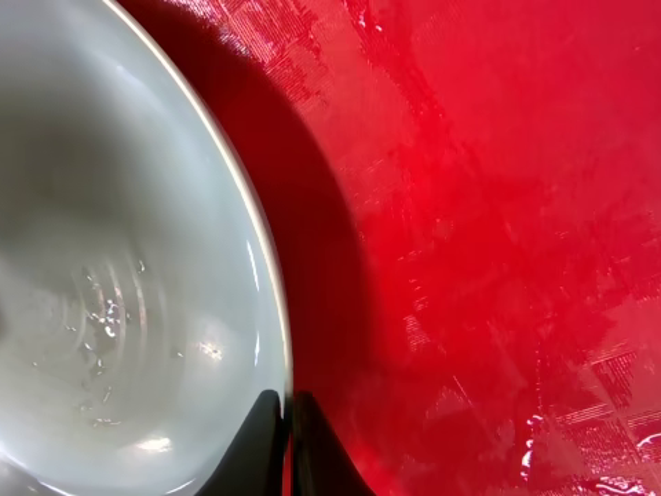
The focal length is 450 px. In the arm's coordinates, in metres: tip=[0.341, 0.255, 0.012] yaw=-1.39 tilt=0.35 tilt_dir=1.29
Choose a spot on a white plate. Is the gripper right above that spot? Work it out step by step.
White plate: pixel (108, 236)
Where the gripper would land: (308, 368)
Offset right in the image ~ -0.053 m
Offset up in the image ~ 0.030 m
Image right, in the arm's axes = (cos(yaw), sin(yaw)) = (cos(-1.39), sin(-1.39)) = (0.180, -0.984)
Image up, in the arm's axes = (-sin(yaw), cos(yaw)) = (0.984, 0.180)
Move = offset right * image right + offset up * image up = -0.053 * (0.180, -0.984) + 0.030 * (0.984, 0.180) = (0.020, 0.058) m
Goal = tip + move = (0.341, 0.255) + (0.020, 0.058) = (0.361, 0.313) m
Distance to move = sqrt(0.020**2 + 0.058**2) = 0.061 m
Lined up (within 0.02 m)? 0.061 >= 0.02, so no
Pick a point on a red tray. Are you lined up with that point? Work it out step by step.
Red tray: pixel (481, 139)
Where the gripper would land: (308, 368)
Offset right in the image ~ 0.035 m
Offset up in the image ~ 0.056 m
Image right, in the arm's axes = (cos(yaw), sin(yaw)) = (cos(-1.39), sin(-1.39)) = (0.180, -0.984)
Image up, in the arm's axes = (-sin(yaw), cos(yaw)) = (0.984, 0.180)
Move = offset right * image right + offset up * image up = 0.035 * (0.180, -0.984) + 0.056 * (0.984, 0.180) = (0.061, -0.024) m
Goal = tip + move = (0.341, 0.255) + (0.061, -0.024) = (0.402, 0.231) m
Distance to move = sqrt(0.061**2 + (-0.024)**2) = 0.066 m
Lined up (within 0.02 m)? 0.066 >= 0.02, so no
